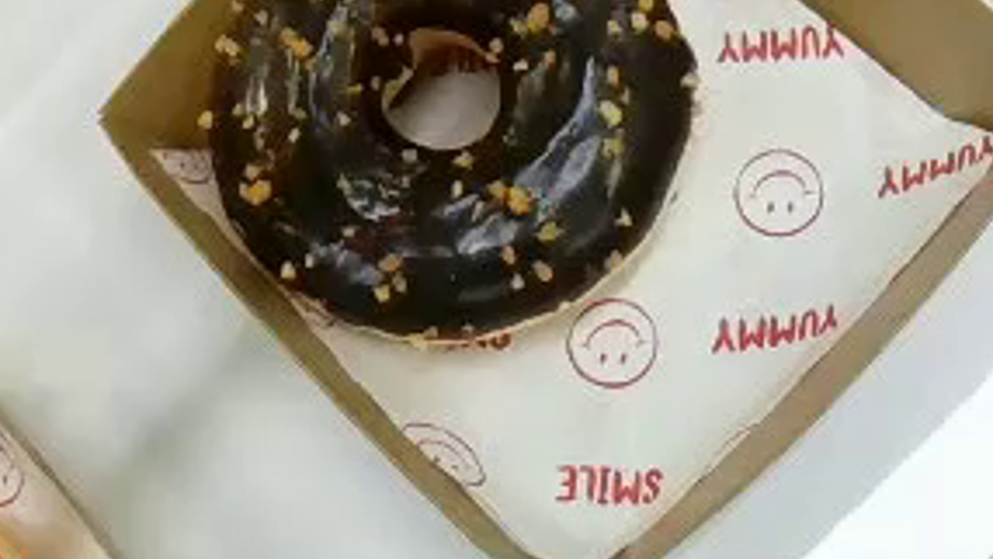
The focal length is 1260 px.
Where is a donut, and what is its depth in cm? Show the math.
Location: (411, 241)
Edge pixels: (228, 210), (668, 5)
Size in the image = sqrt((668 - 228)**2 + (210 - 5)**2) = 485 px
Actual size ~ 9.2 cm
Depth = focal length * actual size / size in the image = 1260 * 9.2 / 485 = 23.9 cm
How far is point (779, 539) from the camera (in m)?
0.231
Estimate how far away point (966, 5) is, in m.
0.216
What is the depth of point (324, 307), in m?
0.233
